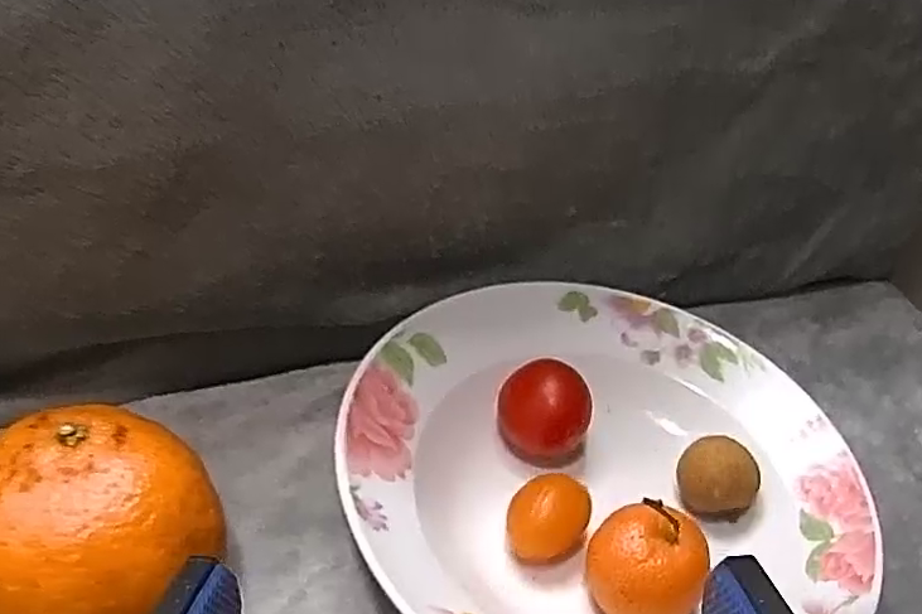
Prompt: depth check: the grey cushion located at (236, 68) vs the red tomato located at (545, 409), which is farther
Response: My answer is the red tomato.

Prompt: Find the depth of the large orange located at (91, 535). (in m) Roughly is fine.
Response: I'd say 0.16 m.

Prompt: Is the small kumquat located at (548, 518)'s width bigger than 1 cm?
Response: Yes

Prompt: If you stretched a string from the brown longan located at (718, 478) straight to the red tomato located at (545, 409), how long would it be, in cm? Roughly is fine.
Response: Straight line: 6 cm.

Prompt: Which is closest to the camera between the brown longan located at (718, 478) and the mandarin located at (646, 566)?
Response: The mandarin.

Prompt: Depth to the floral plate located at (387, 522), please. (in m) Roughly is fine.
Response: 0.21 m or so.

